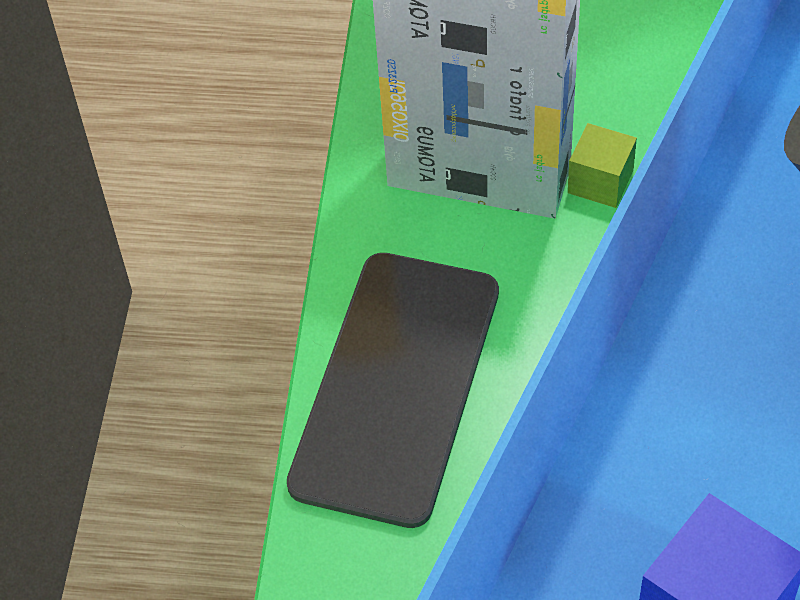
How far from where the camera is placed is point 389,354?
0.943 metres

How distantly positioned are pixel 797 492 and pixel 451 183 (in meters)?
0.258

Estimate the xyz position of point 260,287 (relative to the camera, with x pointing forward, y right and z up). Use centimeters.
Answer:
(201.1, -15.8, 1.4)

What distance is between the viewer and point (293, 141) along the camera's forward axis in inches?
83.87

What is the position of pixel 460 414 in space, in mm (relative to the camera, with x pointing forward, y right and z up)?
(922, 31, -59)

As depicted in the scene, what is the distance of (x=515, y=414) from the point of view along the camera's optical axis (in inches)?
31.06

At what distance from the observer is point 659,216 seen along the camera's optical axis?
3.095 ft

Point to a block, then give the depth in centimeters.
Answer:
(601,165), 98.2 centimeters

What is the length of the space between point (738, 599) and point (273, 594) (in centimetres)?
22.8

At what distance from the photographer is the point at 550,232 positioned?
0.994 metres

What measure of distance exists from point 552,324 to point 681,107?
14.2 cm

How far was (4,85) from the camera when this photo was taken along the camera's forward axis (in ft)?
5.006

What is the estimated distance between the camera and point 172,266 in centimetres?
203.3

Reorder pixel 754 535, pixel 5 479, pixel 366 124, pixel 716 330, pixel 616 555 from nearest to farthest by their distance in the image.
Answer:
pixel 754 535 < pixel 616 555 < pixel 716 330 < pixel 366 124 < pixel 5 479

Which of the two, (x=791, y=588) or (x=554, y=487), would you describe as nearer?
(x=791, y=588)

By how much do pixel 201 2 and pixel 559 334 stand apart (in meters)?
1.543

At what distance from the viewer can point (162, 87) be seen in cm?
218.8

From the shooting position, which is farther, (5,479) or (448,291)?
(5,479)
